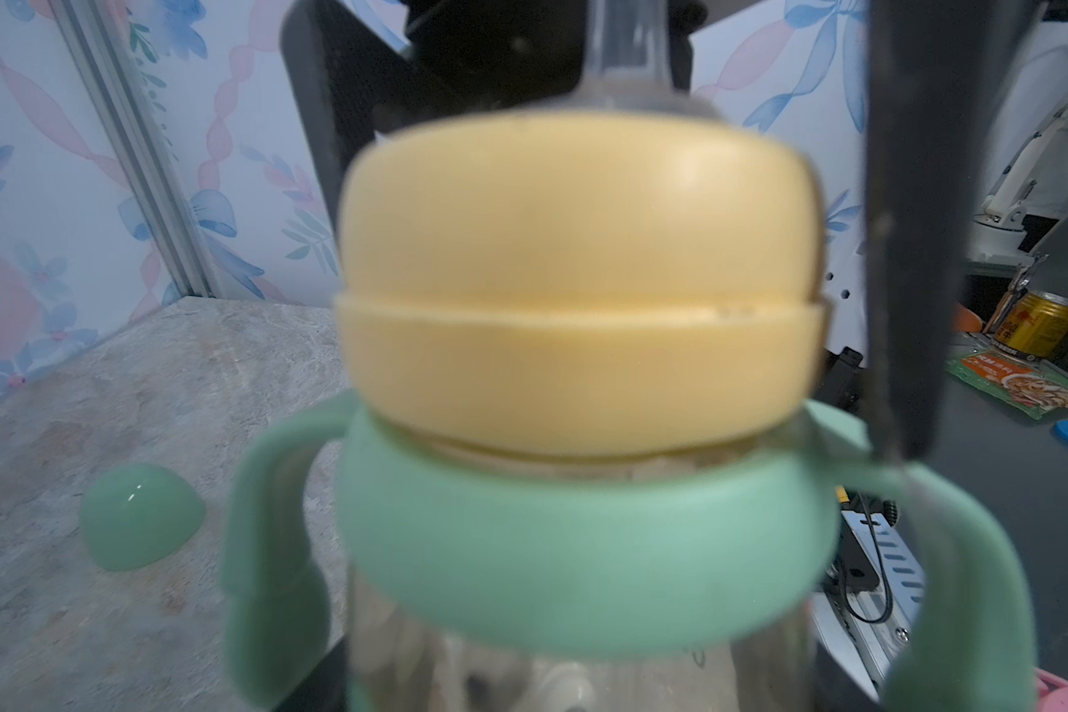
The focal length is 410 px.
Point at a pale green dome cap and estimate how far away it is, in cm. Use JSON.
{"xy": [143, 517], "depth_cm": 27.7}
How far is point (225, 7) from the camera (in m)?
0.46
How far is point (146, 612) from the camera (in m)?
0.26
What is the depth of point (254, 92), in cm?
50.6
